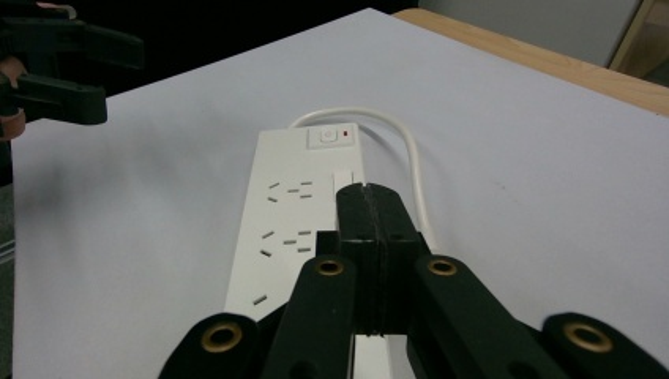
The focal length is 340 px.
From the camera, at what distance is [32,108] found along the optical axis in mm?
193

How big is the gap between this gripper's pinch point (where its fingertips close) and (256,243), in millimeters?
117

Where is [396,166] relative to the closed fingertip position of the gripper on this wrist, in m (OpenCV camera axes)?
(0.043, -0.025, 0.171)

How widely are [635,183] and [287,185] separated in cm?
25.1

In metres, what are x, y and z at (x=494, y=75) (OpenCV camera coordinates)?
(0.174, -0.123, 0.369)

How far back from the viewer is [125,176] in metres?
0.30

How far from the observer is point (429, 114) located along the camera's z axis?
330 millimetres

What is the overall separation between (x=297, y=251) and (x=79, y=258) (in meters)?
0.17

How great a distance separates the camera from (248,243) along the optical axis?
21.1cm

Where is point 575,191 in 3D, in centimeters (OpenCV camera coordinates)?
(17.5, 0.2, 24.7)

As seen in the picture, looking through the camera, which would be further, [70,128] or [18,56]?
[70,128]

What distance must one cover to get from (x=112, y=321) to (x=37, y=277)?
0.08m

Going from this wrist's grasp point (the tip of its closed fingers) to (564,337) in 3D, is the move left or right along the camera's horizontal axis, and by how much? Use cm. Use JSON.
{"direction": "right", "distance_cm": 2.9}

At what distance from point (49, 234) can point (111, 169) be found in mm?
75

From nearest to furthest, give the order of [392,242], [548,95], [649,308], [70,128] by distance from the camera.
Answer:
[392,242]
[649,308]
[548,95]
[70,128]

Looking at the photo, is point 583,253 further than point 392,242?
Yes

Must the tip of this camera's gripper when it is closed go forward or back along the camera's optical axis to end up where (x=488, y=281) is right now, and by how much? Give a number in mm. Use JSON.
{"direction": "forward", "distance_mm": 93}

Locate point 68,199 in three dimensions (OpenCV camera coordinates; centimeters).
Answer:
(-22.7, 0.9, 29.1)

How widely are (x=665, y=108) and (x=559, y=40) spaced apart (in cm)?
112.2

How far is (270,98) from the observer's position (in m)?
0.38

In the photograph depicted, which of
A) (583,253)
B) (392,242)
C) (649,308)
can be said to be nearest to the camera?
(392,242)

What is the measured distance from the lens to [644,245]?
0.696 ft

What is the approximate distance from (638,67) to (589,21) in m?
0.33

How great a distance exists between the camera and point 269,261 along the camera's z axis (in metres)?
0.20

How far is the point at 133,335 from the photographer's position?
20.2 centimetres

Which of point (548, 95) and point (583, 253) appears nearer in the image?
point (583, 253)

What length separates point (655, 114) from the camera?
299 millimetres
